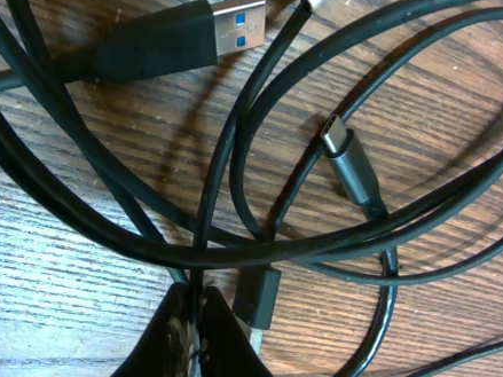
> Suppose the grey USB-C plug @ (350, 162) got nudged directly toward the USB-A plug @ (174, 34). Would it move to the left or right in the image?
left
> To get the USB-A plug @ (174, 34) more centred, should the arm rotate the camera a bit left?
yes
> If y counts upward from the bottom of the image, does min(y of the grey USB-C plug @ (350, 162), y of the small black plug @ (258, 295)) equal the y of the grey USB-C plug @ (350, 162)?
no
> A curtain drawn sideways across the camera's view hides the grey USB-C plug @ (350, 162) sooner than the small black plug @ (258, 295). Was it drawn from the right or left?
right
